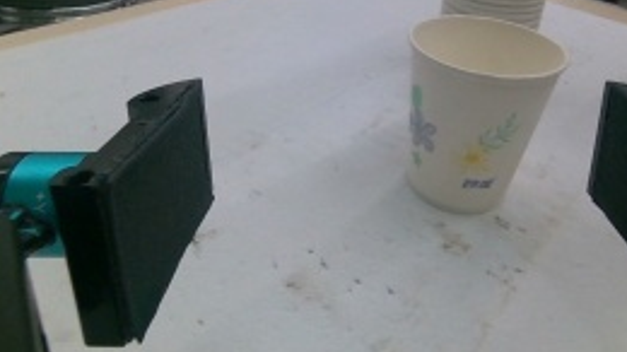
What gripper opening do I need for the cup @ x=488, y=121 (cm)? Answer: 5.9 centimetres, roughly.
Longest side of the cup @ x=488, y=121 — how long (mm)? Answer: That's around 98 millimetres.
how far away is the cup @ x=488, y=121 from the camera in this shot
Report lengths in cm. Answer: It's 22.8 centimetres away.
